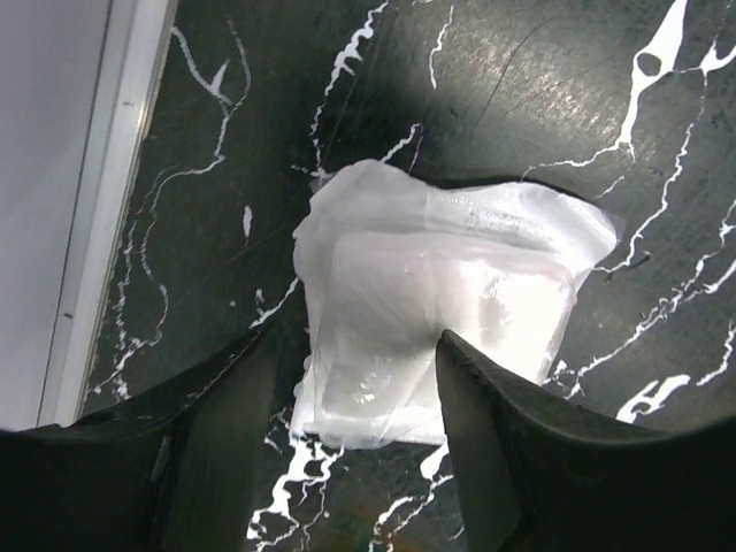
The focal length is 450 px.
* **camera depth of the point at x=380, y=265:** 13 centimeters.
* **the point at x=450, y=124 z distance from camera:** 13 centimeters.
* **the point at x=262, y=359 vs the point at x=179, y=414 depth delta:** 5 centimeters.
